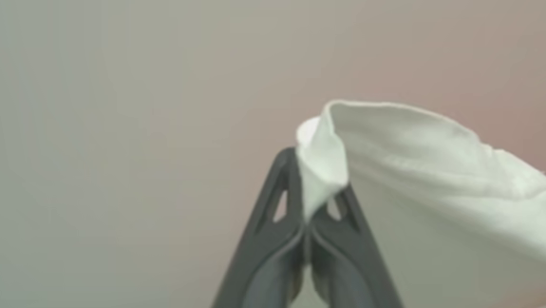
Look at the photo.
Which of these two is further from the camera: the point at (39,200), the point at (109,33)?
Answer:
point at (39,200)
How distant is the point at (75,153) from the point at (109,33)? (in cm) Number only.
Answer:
7.3
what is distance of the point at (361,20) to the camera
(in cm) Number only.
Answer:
25.7
